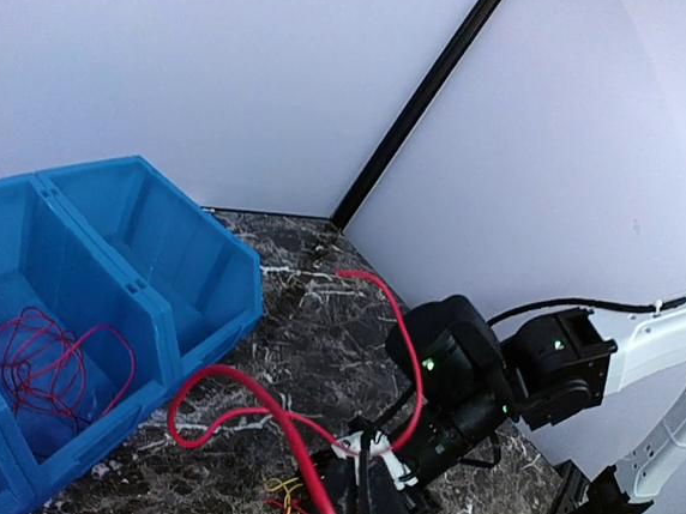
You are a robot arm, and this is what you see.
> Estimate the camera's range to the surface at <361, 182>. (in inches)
36.3
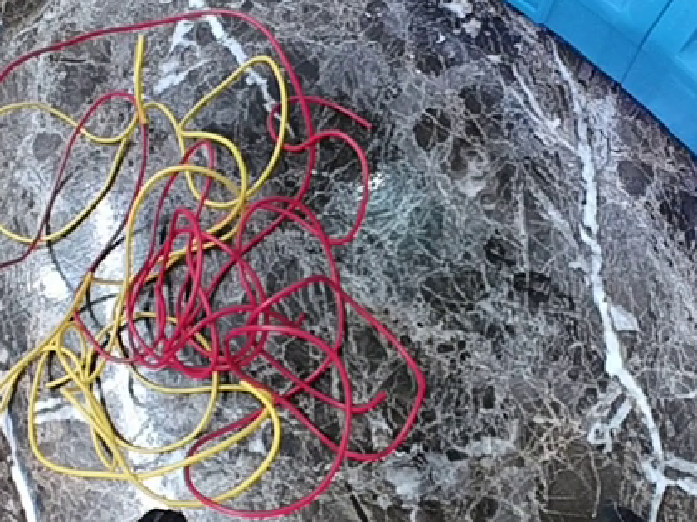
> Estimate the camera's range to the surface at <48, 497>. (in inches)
7.3
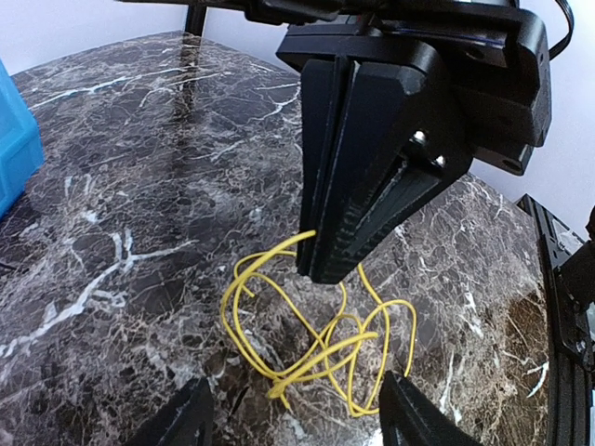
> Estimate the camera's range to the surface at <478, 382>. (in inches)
7.1
